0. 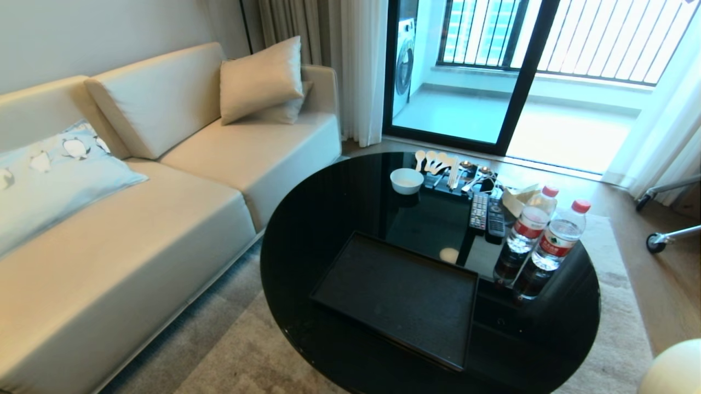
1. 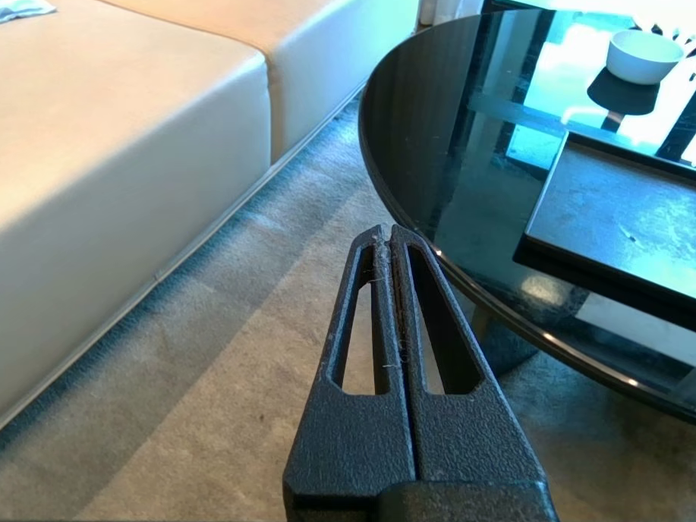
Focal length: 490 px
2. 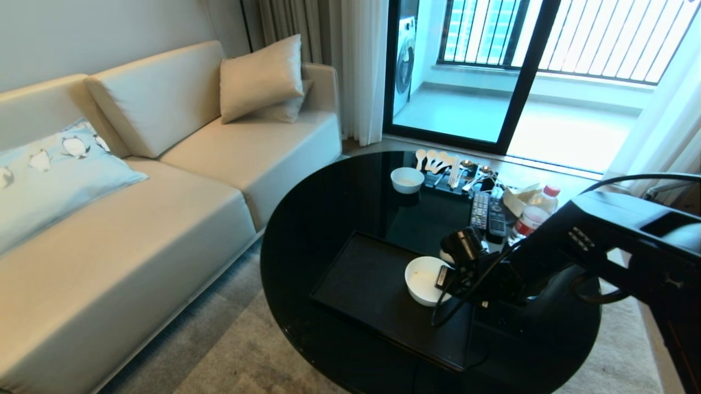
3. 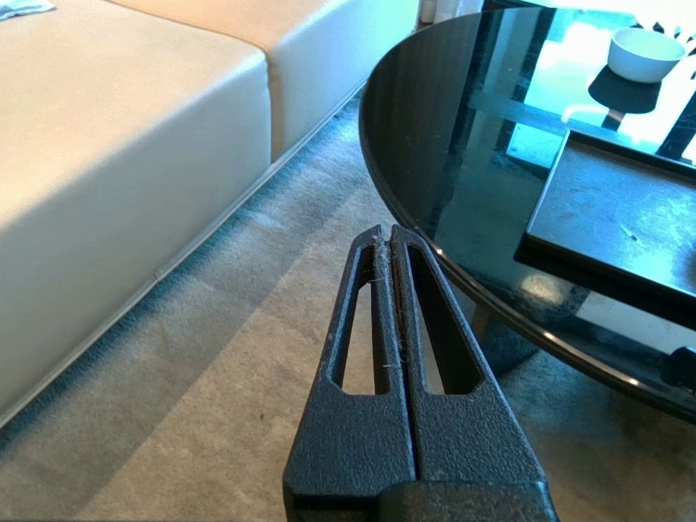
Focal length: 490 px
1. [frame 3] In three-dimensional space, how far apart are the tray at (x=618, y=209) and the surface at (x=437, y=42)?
48.0 cm
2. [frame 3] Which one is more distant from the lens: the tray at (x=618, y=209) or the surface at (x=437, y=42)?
the surface at (x=437, y=42)
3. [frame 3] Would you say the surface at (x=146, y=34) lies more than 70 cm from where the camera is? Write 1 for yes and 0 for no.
1
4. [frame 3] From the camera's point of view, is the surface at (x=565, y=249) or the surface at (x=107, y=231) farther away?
the surface at (x=107, y=231)
